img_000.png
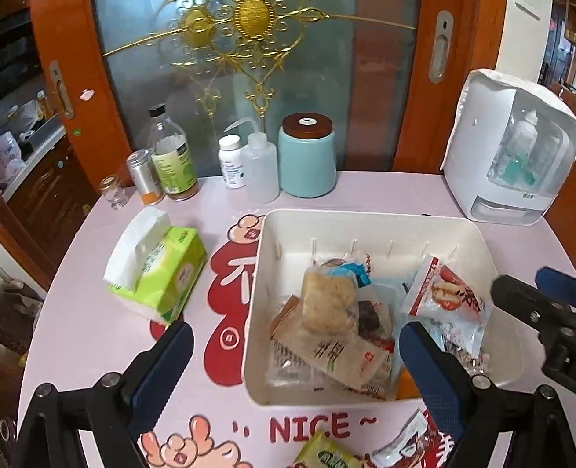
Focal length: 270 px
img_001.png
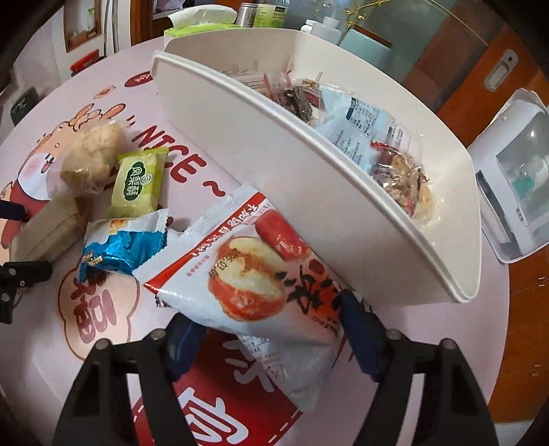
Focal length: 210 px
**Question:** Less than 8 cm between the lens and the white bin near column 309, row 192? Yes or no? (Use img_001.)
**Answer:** No

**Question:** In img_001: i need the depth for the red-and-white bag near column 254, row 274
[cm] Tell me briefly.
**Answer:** Roughly 9.2 cm from the viewpoint.

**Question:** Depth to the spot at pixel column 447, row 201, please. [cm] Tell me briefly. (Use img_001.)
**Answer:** Approximately 17.0 cm.

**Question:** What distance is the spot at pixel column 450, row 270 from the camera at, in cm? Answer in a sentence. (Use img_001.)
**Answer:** The depth is 10.5 cm.

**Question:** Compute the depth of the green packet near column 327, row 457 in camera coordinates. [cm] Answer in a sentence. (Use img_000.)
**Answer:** The camera is 21.2 cm from the green packet near column 327, row 457.

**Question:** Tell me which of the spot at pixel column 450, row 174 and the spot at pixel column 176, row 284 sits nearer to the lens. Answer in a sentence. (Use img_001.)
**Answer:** The spot at pixel column 176, row 284 is nearer the lens.

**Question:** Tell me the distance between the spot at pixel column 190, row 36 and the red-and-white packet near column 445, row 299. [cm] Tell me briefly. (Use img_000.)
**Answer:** Close to 56.8 cm.

